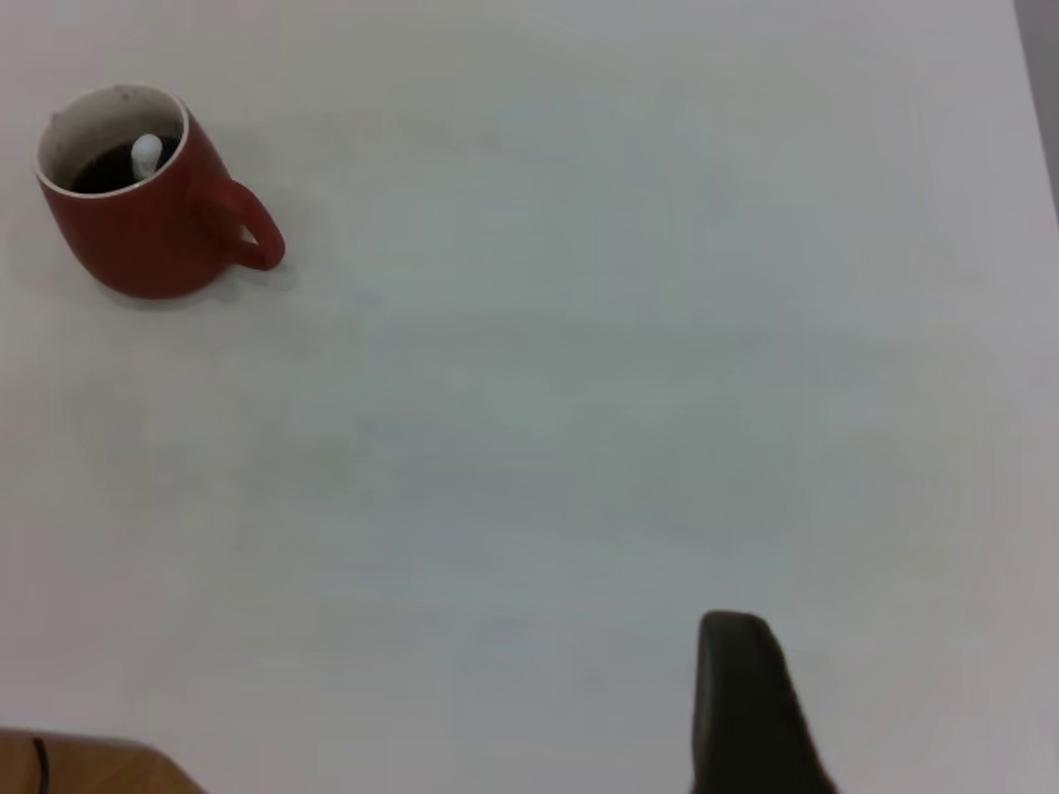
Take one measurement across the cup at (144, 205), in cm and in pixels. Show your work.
True size ≈ 9.6 cm
Edges: (78, 257), (215, 151)
Apparent size = √((215 − 78)² + (257 − 151)²) = 173 px
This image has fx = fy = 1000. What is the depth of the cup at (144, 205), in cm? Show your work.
Distance from the camera = focal length × true size / apparent size = 1000 × 9.6 / 173 = 55.5 cm
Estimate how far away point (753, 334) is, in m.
0.560
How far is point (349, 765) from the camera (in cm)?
45.7
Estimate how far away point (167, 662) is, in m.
0.481
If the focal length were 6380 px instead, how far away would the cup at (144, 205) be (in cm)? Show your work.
Distance from the camera = focal length × true size / apparent size = 6380 × 9.6 / 173 = 354.0 cm
